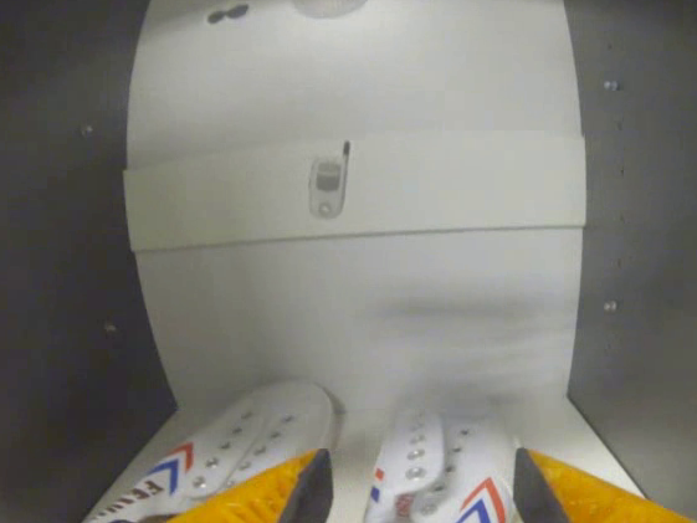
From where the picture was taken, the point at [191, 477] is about 17.2 cm away.
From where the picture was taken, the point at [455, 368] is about 28.0 cm away.
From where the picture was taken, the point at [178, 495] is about 15.7 cm away.
